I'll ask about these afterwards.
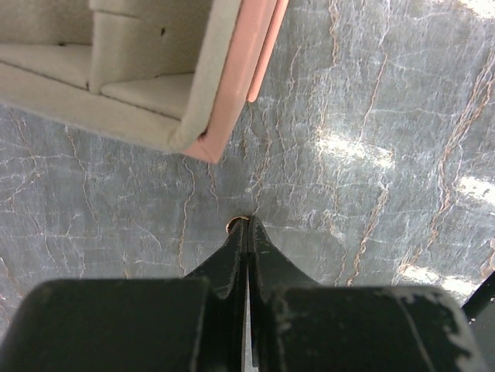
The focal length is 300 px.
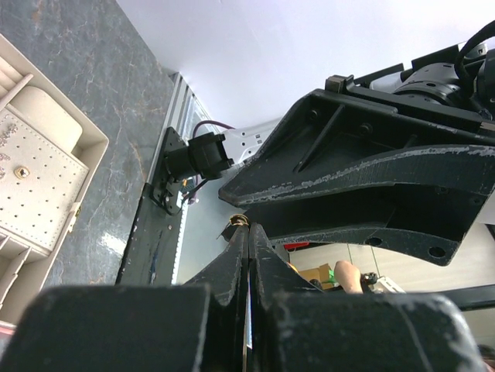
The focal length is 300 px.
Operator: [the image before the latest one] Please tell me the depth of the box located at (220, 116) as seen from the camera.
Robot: 4.9 cm
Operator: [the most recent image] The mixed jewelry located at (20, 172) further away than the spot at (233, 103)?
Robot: no
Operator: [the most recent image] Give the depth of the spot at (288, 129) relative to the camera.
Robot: 16.4 cm
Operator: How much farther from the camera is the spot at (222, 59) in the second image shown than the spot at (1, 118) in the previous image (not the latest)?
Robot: 64.2 cm
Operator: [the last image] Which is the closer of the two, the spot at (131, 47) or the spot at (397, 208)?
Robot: the spot at (397, 208)
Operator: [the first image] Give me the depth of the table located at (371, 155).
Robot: 13.2 cm
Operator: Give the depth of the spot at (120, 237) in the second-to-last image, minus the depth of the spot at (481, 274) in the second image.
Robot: -290.3 cm
